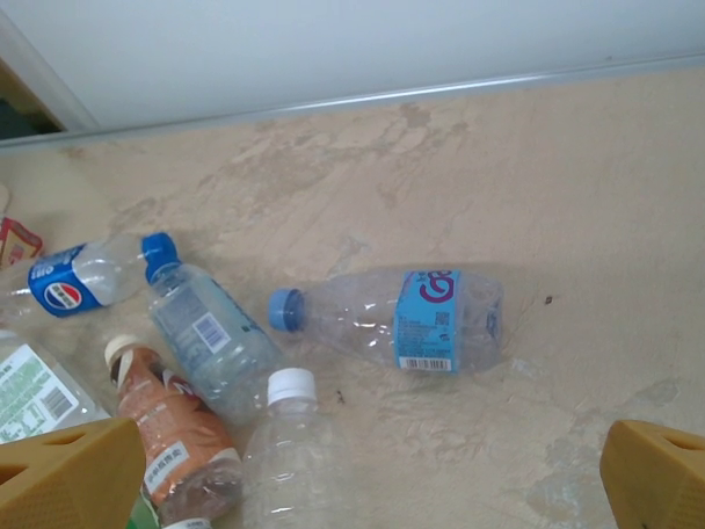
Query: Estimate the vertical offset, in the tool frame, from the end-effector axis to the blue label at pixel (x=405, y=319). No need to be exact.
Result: down 8 cm
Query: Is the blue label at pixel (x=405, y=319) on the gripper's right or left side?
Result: right
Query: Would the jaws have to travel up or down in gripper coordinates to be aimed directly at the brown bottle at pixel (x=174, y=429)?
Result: down
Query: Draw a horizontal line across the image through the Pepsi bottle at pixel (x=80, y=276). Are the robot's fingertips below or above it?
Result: below
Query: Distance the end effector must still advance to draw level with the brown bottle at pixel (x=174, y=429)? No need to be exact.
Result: around 13 cm
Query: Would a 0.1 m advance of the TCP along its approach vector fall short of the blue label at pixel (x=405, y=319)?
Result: yes
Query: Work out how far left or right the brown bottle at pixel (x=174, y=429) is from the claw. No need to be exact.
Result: left 12 cm
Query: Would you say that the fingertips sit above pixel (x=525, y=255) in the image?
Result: no
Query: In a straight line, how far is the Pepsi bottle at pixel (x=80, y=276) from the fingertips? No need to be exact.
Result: around 38 cm
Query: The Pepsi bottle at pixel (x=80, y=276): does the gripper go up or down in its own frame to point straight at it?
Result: down
